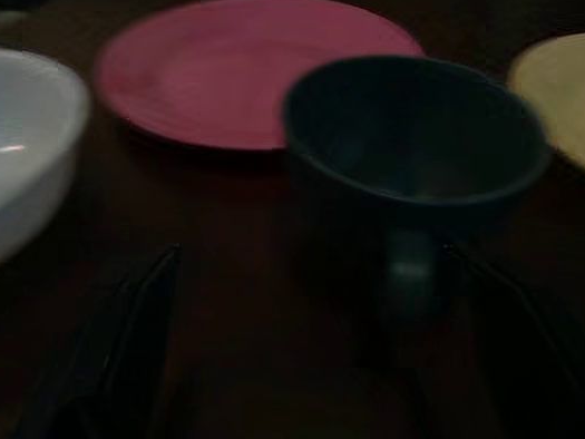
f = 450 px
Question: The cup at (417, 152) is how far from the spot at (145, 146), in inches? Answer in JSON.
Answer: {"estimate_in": 5.4}

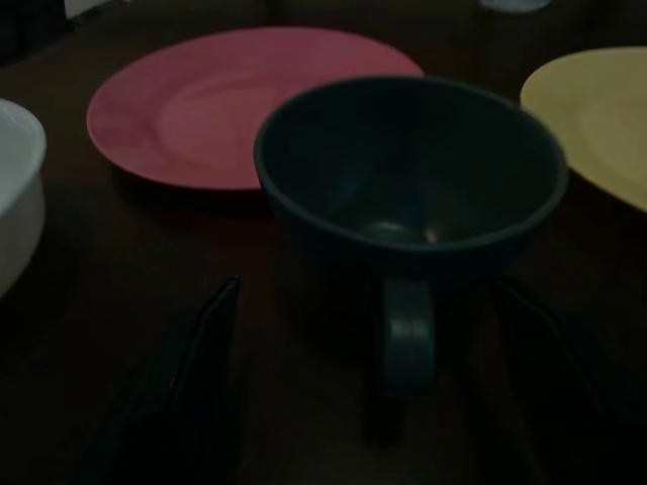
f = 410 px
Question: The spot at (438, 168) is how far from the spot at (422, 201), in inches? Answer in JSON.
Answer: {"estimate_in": 0.6}

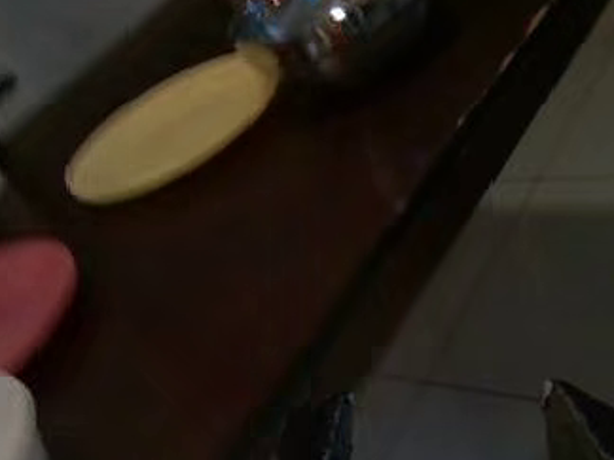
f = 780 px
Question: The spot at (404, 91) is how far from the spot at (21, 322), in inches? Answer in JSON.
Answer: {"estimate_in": 12.2}

